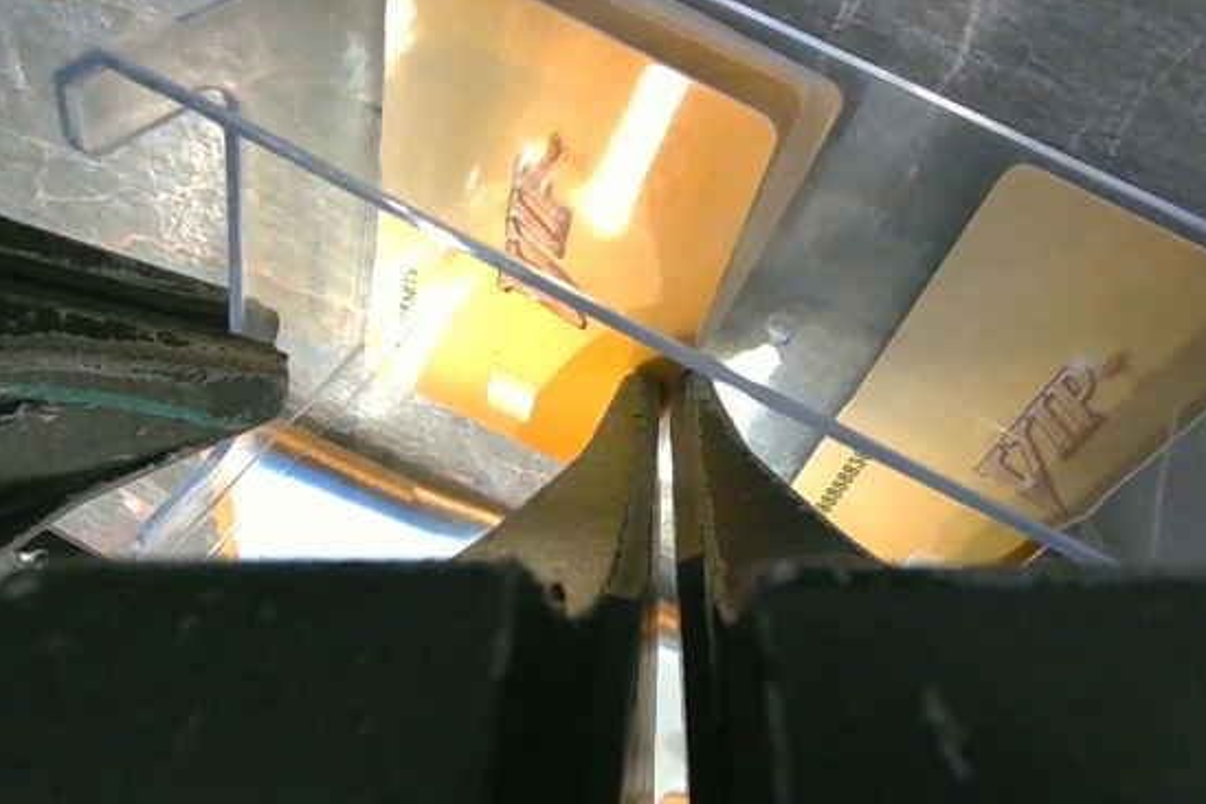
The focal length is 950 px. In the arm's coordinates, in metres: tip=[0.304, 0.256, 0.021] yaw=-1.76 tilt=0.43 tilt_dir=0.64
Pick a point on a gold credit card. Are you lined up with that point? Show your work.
Gold credit card: pixel (1086, 326)
Where the gripper would land: (693, 343)
Error right in the picture ≈ 0.057 m
Error up in the picture ≈ 0.019 m
Picture right, in the arm's axes = (cos(yaw), sin(yaw)) = (cos(-1.76), sin(-1.76)) = (-0.188, -0.982)
Picture up, in the arm's axes = (-sin(yaw), cos(yaw)) = (0.982, -0.188)
Move = error right × picture right + error up × picture up = 0.057 × (-0.188, -0.982) + 0.019 × (0.982, -0.188) = (0.008, -0.060) m
Target = tip + move = (0.304, 0.256) + (0.008, -0.060) = (0.312, 0.196) m
Length of the move = √(0.008² + (-0.060)²) = 0.061 m
Lined up (within 0.02 m)? 0.061 ≥ 0.02, so no
